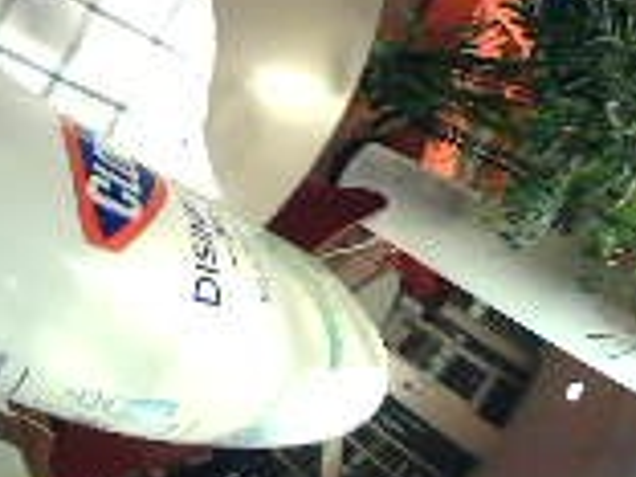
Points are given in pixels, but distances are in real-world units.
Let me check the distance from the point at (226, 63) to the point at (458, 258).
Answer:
1.47 metres
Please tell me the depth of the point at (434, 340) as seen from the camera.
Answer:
4.81 metres
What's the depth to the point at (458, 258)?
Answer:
1.48 metres
